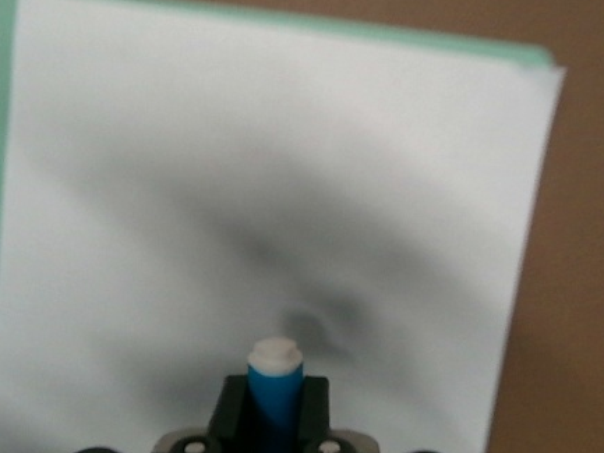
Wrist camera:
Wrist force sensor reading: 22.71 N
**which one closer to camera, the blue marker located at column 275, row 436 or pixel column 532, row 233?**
The blue marker located at column 275, row 436.

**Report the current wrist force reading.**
The wrist force reading is 22.71 N.

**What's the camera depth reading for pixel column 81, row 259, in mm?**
221 mm.

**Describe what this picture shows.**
A black gripper holds a blue cylindrical object with a white tip over a white sheet of paper, with a green edge behind the paper and a brown surface around it.

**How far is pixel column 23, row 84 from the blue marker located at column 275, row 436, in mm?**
165 mm.

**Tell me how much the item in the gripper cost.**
I can't tell its price from a photo.

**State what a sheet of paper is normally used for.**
It is normally used for writing, drawing or printing on.

